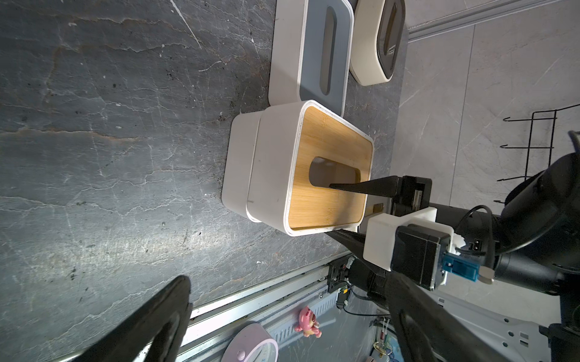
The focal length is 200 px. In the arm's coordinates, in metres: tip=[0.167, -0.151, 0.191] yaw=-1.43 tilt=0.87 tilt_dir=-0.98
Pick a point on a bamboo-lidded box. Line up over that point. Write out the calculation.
Bamboo-lidded box: pixel (329, 150)
Spot straight below the gripper: (167, 207)
Gap right in the image ~ 0.127 m
Gap up in the image ~ 0.056 m
Image right, in the arm's axes = (cos(yaw), sin(yaw)) = (cos(-1.43), sin(-1.43)) = (0.140, -0.990)
Image up, in the arm's axes = (-sin(yaw), cos(yaw)) = (0.990, 0.140)
Move = gap right * image right + gap up * image up = 0.127 * (0.140, -0.990) + 0.056 * (0.990, 0.140) = (0.073, -0.118) m
Target = tip + move = (0.167, -0.151) + (0.073, -0.118) = (0.240, -0.269) m
Distance to move = sqrt(0.073**2 + (-0.118)**2) = 0.139 m
Lined up before the move (within 0.02 m)? 0.139 >= 0.02, so no
